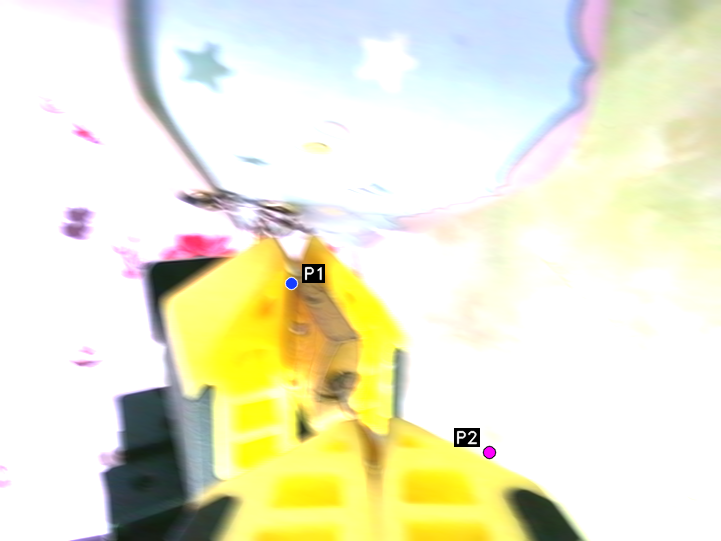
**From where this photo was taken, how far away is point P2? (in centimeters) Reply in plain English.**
Point P2 is at a depth of 22.2cm.

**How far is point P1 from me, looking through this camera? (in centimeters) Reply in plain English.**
Point P1 has a depth from the camera of 10.5cm.

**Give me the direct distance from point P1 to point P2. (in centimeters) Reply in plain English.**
The estimated distance from point P2 to point P1 is 16.9cm.

